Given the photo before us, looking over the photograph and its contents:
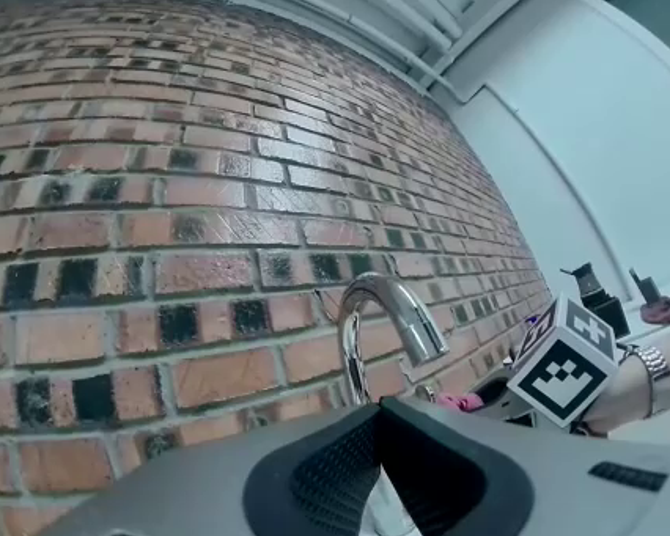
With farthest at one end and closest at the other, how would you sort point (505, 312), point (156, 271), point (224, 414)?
point (505, 312) > point (156, 271) > point (224, 414)

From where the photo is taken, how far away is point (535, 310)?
0.759 m

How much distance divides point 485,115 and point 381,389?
1.932 meters

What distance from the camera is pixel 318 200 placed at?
16.43 inches

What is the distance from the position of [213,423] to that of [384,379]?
22.9 cm

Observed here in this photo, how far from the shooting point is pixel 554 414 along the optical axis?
11.6 cm

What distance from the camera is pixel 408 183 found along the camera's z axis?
61.8cm

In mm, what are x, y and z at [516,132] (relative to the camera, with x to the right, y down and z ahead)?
(1133, -919, 1163)

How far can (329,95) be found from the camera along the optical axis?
645 mm

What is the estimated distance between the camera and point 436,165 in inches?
32.20

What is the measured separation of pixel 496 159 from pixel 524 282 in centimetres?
97.7

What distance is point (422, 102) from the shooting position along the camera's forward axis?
1.280 meters

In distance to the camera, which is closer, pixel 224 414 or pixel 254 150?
pixel 224 414

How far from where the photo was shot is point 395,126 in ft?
2.597

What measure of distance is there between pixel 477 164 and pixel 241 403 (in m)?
1.640

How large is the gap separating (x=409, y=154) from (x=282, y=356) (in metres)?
0.727

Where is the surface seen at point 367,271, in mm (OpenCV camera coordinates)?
(54, 5, 398)

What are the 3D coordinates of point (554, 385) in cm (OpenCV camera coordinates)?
(16.2, 8.8, 11.9)

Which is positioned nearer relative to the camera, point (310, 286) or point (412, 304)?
point (412, 304)

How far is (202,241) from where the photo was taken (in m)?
0.289

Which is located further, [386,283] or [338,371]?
[338,371]

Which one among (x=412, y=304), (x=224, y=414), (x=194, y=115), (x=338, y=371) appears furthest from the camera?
(x=194, y=115)

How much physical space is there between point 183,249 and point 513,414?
387 millimetres
